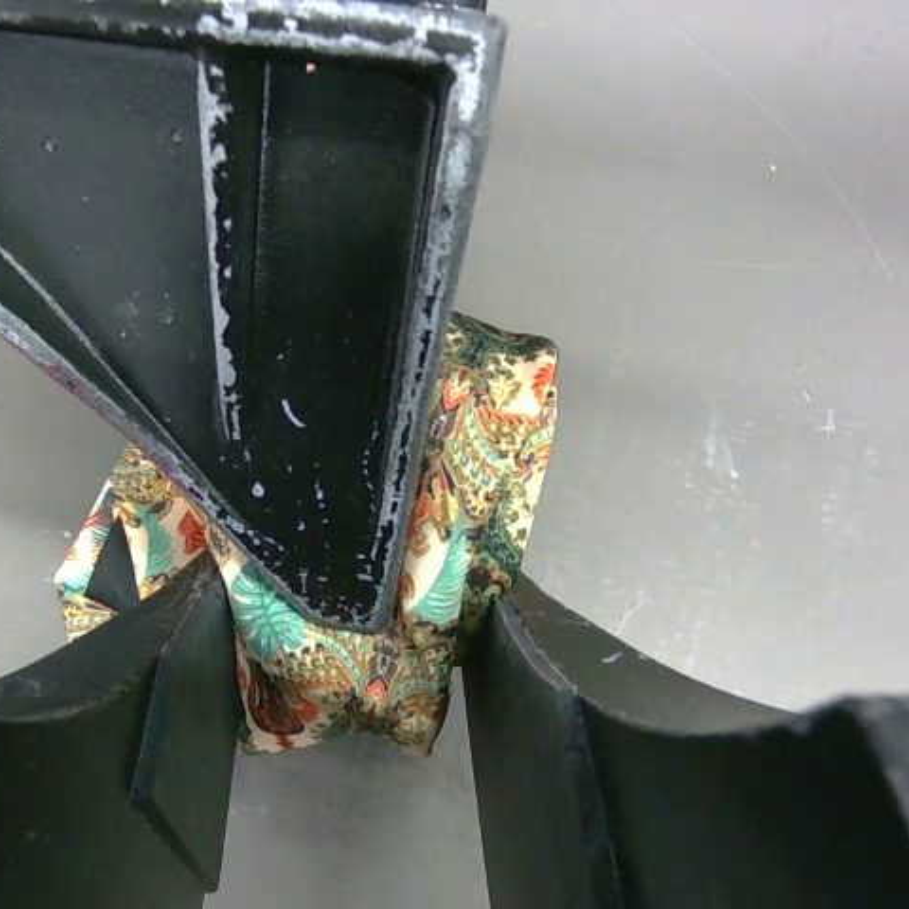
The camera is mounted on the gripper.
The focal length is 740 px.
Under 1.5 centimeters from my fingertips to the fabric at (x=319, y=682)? Nope
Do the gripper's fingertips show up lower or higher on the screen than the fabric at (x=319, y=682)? Higher
